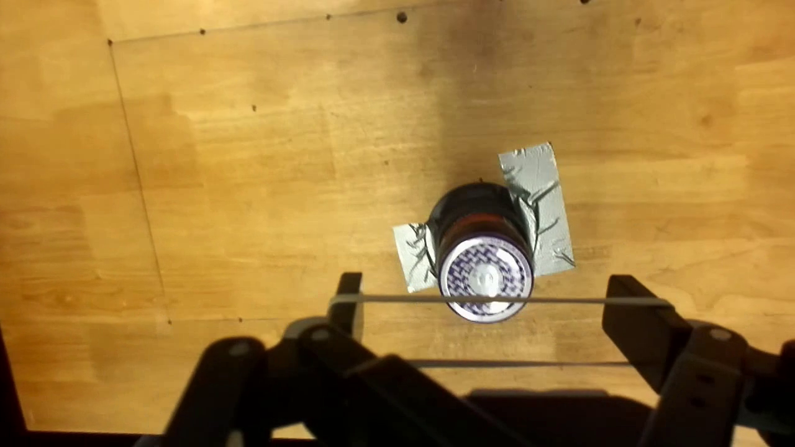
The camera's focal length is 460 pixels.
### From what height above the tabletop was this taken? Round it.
About 44 centimeters.

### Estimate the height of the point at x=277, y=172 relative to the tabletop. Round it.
About 0 centimeters.

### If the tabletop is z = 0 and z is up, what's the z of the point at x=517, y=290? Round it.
About 13 centimeters.

